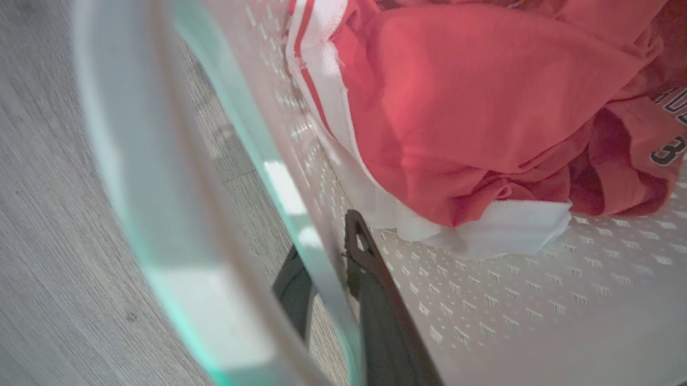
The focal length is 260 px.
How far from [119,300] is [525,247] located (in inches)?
13.01

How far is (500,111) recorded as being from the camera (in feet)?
0.369

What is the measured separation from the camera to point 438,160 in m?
0.119

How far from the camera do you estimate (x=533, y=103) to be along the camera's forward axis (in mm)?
111

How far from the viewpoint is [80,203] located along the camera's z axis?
21.2 centimetres

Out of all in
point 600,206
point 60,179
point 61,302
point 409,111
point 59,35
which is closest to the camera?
point 409,111

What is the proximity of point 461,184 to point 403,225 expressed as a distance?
0.038 metres

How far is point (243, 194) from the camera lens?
0.220 m

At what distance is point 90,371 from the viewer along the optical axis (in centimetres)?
25.4

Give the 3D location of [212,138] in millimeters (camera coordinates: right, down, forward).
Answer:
(-102, -37, 206)

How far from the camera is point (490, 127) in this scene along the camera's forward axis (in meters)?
0.114

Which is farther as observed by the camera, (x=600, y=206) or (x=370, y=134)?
(x=600, y=206)

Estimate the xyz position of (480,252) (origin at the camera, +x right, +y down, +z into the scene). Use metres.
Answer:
(0.081, 0.039, 0.153)

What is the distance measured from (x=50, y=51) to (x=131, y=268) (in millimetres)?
182

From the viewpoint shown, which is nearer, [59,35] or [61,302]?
[59,35]

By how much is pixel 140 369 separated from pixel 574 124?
0.403 meters

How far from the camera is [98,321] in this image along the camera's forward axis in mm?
241

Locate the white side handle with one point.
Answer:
[160,214]
